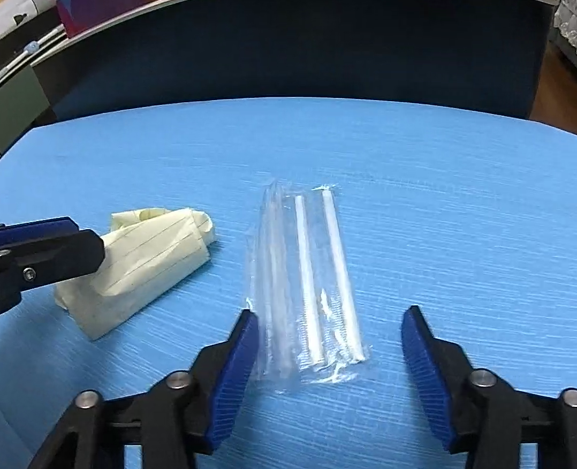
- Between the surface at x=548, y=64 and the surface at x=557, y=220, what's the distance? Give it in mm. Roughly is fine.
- 1380 mm
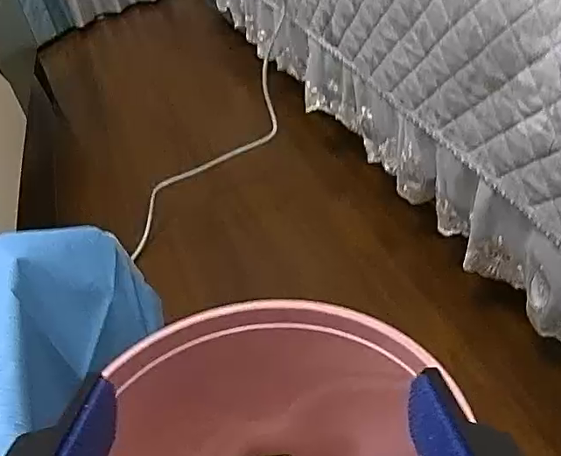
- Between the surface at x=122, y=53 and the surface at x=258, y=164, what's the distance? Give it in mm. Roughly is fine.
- 936 mm
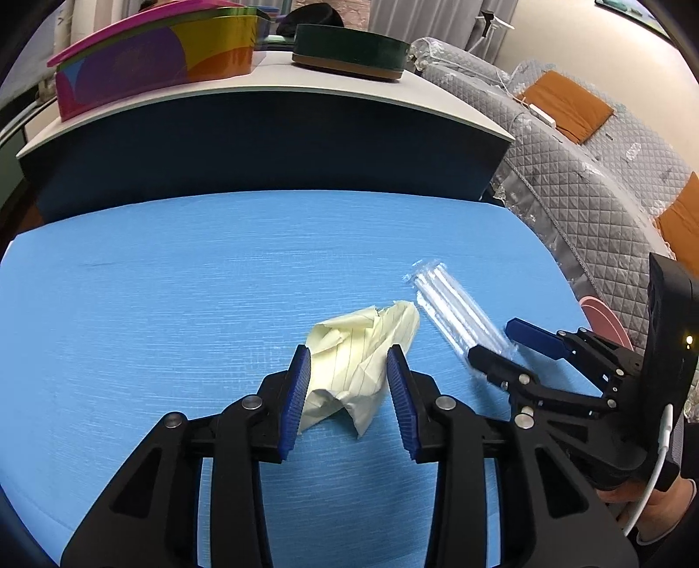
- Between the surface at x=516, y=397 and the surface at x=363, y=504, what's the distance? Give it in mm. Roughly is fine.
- 100 mm
